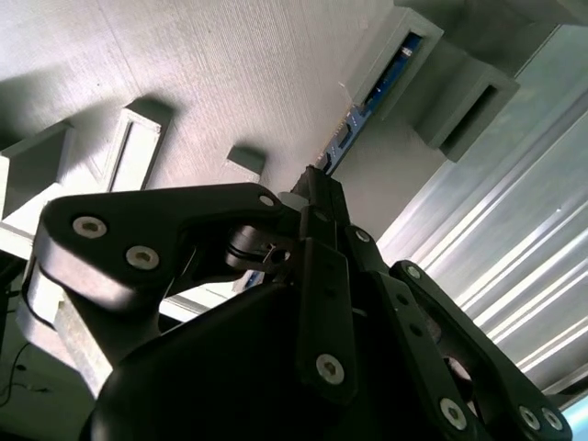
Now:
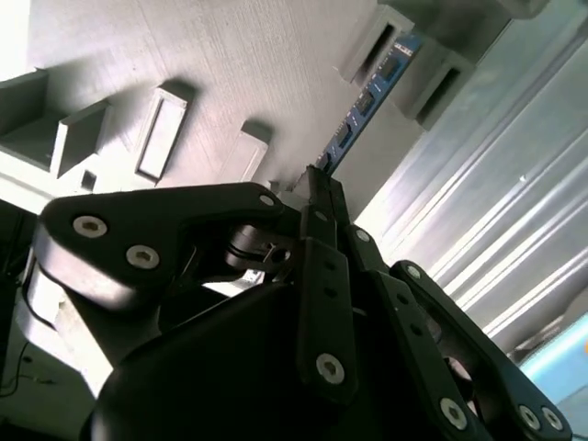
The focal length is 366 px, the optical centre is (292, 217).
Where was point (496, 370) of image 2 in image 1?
on the gripper
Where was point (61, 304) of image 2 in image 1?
on the gripper
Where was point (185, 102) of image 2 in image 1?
[158, 125]
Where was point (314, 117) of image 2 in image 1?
[315, 141]
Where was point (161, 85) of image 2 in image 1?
[130, 105]
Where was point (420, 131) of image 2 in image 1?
[442, 161]
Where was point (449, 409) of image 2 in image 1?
on the gripper
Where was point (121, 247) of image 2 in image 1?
on the gripper
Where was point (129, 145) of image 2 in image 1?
[96, 173]
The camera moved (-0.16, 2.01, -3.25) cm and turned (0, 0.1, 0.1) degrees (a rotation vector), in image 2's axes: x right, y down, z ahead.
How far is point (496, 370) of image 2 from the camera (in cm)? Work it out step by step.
In image 1: it moves with the camera, so can't triangulate
Depth ≈ 9.4 cm
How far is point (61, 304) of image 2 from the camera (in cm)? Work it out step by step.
In image 1: it moves with the camera, so can't triangulate
Depth ≈ 7.2 cm
